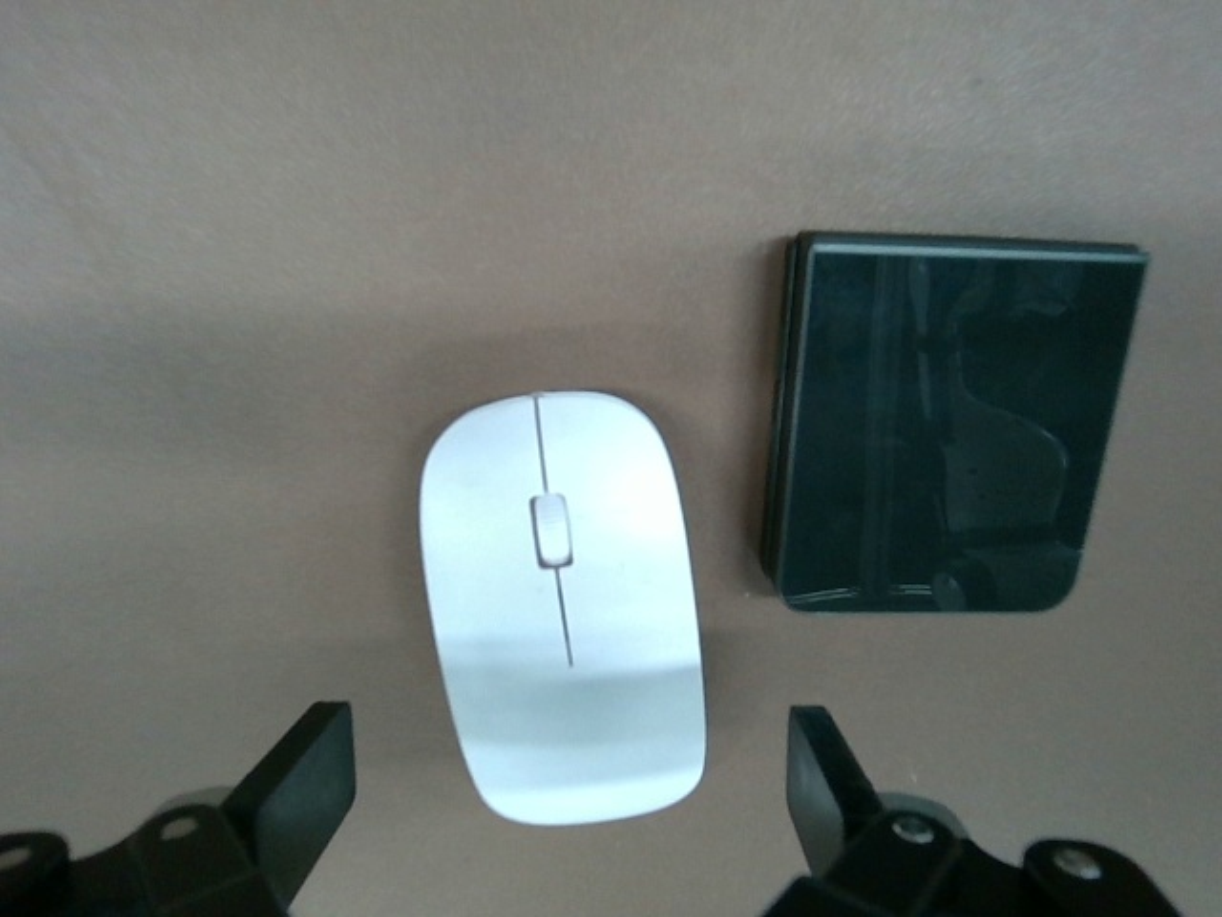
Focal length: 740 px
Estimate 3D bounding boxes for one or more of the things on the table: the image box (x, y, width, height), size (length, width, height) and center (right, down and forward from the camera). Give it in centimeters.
- white computer mouse: [420, 392, 286, 433]; [10.3, 5.5, 2.4]; [-1.0, 3.6, 17.1] cm

